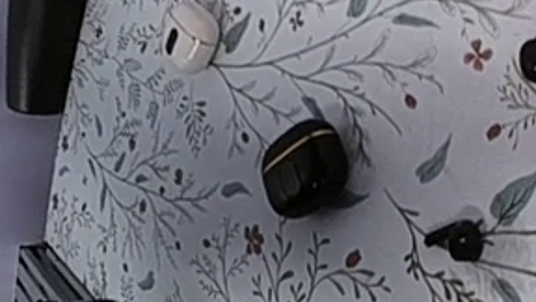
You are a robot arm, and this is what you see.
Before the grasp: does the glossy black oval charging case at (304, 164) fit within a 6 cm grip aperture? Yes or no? Yes
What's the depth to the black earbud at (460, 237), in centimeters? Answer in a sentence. The black earbud at (460, 237) appears at a camera distance of 26.2 cm.
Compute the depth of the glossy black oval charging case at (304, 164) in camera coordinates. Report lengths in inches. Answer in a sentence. The distance from the camera to the glossy black oval charging case at (304, 164) is 12.6 in.
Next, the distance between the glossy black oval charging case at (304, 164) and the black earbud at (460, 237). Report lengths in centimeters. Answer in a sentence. Between the glossy black oval charging case at (304, 164) and the black earbud at (460, 237), the distance is 9.4 cm.
